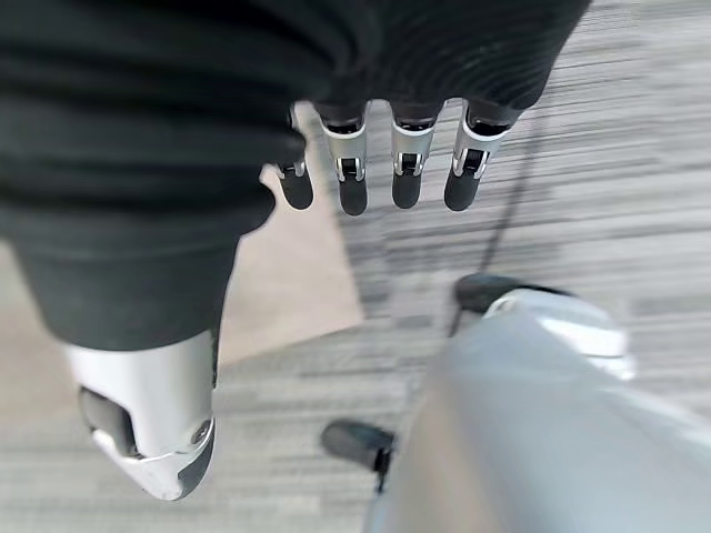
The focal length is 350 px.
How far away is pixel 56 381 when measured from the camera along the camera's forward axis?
28.13 inches

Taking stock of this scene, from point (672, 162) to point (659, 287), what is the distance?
0.641 ft

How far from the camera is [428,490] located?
4.92 inches

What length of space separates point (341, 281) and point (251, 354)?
0.216 metres

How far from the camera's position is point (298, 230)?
0.634 meters

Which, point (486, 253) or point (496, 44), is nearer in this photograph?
point (496, 44)

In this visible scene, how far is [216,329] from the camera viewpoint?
0.081 m

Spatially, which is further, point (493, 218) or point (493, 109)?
point (493, 218)

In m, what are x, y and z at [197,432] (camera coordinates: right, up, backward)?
(-0.034, -0.037, -0.086)

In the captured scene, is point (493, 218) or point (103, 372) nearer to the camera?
point (103, 372)

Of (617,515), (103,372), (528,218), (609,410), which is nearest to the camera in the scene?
(103,372)

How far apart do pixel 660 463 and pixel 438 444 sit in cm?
6.9

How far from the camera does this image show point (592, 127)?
0.560m

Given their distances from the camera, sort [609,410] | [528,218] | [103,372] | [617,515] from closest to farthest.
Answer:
[103,372]
[617,515]
[609,410]
[528,218]

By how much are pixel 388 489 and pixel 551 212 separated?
56.6 cm

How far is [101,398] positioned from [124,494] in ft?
2.710

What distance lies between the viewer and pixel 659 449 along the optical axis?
114 millimetres

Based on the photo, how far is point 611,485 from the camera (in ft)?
0.345

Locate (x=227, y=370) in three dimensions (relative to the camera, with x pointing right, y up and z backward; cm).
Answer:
(-20.8, -16.3, -65.5)

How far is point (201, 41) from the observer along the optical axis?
0.150ft

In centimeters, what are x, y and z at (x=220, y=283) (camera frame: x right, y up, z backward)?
(-2.5, 0.0, -7.4)

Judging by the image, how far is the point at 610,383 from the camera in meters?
0.168

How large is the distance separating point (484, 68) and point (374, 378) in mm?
573
